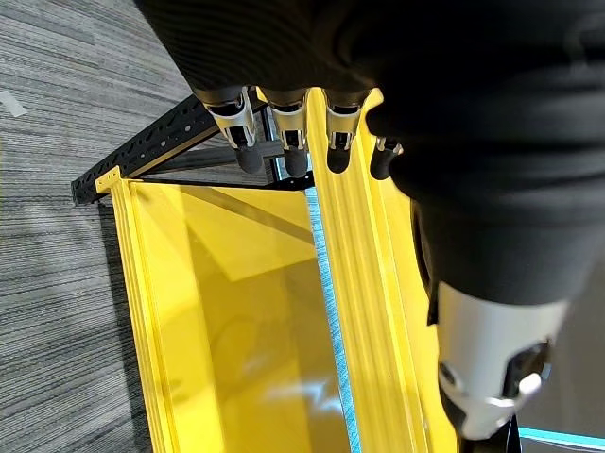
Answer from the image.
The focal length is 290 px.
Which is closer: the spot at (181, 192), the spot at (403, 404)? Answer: the spot at (403, 404)
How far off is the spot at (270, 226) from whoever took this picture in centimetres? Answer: around 64.0 centimetres
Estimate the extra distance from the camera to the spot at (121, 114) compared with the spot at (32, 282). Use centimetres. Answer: around 11.6 centimetres
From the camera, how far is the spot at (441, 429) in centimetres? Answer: around 25.9 centimetres
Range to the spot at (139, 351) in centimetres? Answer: around 42.9 centimetres
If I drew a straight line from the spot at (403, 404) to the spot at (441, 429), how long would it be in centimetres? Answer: around 8.8 centimetres
